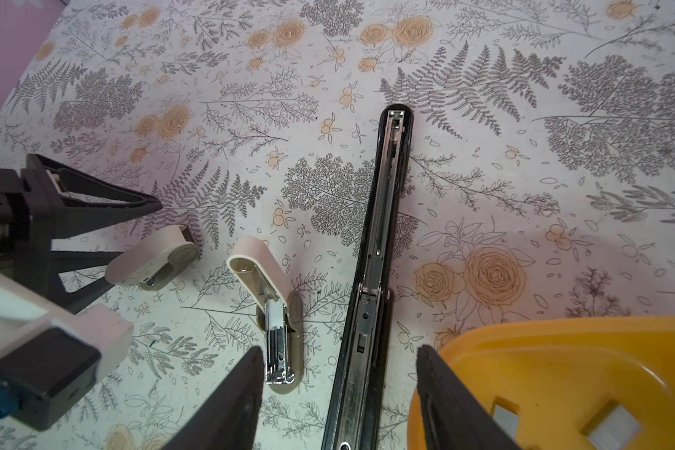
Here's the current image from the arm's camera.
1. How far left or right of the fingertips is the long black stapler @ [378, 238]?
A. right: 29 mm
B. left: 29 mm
A.
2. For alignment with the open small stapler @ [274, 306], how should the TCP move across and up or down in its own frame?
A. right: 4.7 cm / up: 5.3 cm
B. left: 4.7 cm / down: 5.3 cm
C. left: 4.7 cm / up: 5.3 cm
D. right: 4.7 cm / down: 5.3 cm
B.
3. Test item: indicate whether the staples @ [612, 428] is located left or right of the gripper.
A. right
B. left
A.
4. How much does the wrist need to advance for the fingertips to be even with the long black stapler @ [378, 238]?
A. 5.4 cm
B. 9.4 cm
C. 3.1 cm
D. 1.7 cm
B.
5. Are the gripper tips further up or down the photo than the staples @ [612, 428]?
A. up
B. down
A.
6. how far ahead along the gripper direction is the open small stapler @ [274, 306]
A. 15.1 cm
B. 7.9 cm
B.
